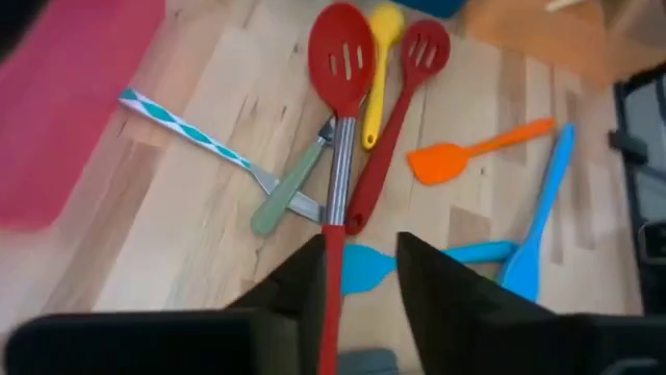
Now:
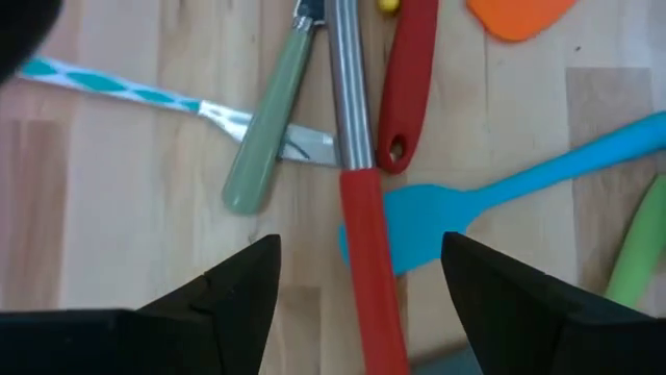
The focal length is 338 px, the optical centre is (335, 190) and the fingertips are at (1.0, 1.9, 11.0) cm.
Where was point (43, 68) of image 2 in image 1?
[164, 116]
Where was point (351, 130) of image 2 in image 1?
[335, 203]
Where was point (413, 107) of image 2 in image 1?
[369, 202]
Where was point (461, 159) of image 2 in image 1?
[388, 238]
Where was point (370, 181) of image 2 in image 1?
[340, 235]
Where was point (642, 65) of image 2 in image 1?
[487, 216]
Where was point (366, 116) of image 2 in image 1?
[345, 197]
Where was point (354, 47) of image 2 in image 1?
[347, 159]
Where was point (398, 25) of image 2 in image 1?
[370, 157]
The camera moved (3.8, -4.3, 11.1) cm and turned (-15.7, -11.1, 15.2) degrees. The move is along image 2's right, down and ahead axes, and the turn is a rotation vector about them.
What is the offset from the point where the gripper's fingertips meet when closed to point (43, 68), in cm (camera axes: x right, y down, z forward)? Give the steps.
Match in image 1: (164, 116)
Lens distortion: small
Without the rotation = (164, 116) rotated by (15.7, 11.1, -15.2) degrees = (204, 63)
Shift in x = 204 - 43 = 161 px
Pixels from centre = 204 - 335 = -131 px
Depth = (focal length * move right - pixels from centre * move ahead) / shift = (338 * 3.8 - (-131) * 11.1) / 161 = (1284.4 - (-1454.1)) / 161 = 2738.5 / 161 = 17.0 cm
Right of the camera ≈ -14.9 cm
Down from the camera ≈ -6.2 cm
Offset = (right, down, depth) - fingertips = (-14.9, -6.2, 17.0) - (1.0, 1.9, 11.0) = (-15.9, -8.1, 6.0) cm
Between the fingers? no
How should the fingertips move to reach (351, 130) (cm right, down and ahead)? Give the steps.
Match in image 1: (335, 203)
Lens distortion: small
Without the rotation = (335, 203) rotated by (15.7, 11.1, -15.2) degrees = (393, 100)
Shift in x = 393 - 351 = 42 px
Pixels from centre = 393 - 335 = 58 px
Depth = (focal length * move right - pixels from centre * move ahead) / shift = (338 * 3.8 - 58 * 11.1) / 42 = (1284.4 - 643.8) / 42 = 640.6 / 42 = 15.3 cm
Right of the camera = (x - centre x) * depth / focal length = (351 - 335) * 15.3 / 338 = 0.7 cm
Down from the camera = (y - centre y) * depth / focal length = (130 - 190) * 15.3 / 338 = -2.7 cm
Offset = (right, down, depth) - fingertips = (0.7, -2.7, 15.3) - (1.0, 1.9, 11.0) = (-0.3, -4.6, 4.3) cm
Between the fingers? no
